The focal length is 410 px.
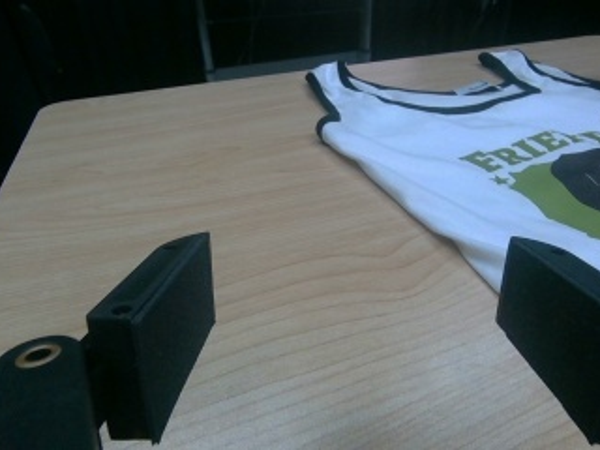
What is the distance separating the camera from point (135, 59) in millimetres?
1829

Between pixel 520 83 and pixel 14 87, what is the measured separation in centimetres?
120.6

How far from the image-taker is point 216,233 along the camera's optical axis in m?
0.227

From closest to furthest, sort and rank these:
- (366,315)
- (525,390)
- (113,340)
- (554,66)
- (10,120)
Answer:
(113,340) < (525,390) < (366,315) < (554,66) < (10,120)

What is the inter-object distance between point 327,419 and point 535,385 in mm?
75

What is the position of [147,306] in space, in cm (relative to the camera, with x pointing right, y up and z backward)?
(-2.5, -1.4, -6.8)

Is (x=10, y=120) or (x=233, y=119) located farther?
(x=10, y=120)

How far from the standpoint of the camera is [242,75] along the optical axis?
70.95 inches

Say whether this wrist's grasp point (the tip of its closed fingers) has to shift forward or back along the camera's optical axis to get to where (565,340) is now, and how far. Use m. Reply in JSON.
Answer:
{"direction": "back", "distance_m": 0.038}

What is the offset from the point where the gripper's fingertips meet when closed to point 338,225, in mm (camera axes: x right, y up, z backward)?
(7, 7, -113)

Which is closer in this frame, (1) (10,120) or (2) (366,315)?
(2) (366,315)

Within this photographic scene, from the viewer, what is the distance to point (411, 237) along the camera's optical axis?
21.4 centimetres

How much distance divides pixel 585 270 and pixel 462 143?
243 mm

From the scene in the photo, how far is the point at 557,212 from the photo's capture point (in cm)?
22.0

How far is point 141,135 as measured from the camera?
350mm

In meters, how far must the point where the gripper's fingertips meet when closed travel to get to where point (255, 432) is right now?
0.069

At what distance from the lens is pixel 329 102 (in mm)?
384

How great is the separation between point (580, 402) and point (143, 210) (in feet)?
0.768

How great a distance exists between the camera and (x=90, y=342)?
66 millimetres

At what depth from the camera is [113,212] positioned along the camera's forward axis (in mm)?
249

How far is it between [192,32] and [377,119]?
1.720 meters

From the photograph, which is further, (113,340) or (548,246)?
(548,246)

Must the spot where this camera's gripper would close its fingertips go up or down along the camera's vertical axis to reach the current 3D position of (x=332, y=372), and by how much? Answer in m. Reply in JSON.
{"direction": "down", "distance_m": 0.047}

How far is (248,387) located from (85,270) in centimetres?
11.1

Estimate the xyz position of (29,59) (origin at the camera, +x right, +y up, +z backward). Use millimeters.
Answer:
(-741, 455, -1139)

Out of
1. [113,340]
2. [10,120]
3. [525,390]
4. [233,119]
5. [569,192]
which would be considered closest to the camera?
[113,340]

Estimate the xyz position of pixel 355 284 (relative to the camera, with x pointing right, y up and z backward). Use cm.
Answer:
(2.6, -2.7, -18.8)
